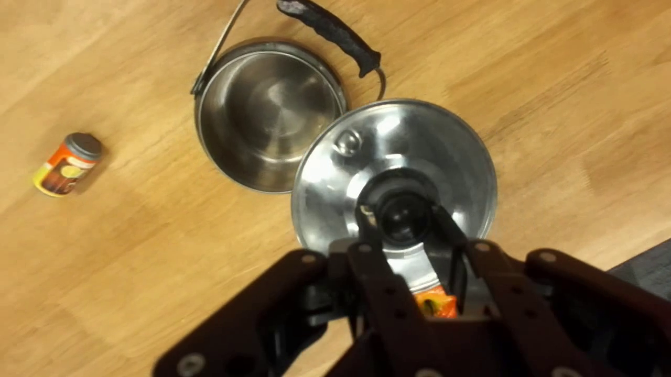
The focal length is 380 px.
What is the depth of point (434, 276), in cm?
18.4
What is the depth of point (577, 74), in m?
0.333
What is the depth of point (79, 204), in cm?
35.4
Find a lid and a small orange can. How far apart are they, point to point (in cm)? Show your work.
Lid: pixel (445, 144), depth ≈ 17.3 cm
Small orange can: pixel (68, 165), depth ≈ 31.2 cm
Offset across the image ≈ 26.6 cm
Depth offset = 31.2 − 17.3 = 13.9 cm
Straight-line distance = √(offset across the image² + depth offset²) = √(26.6² + 13.9²) = 30.0 cm
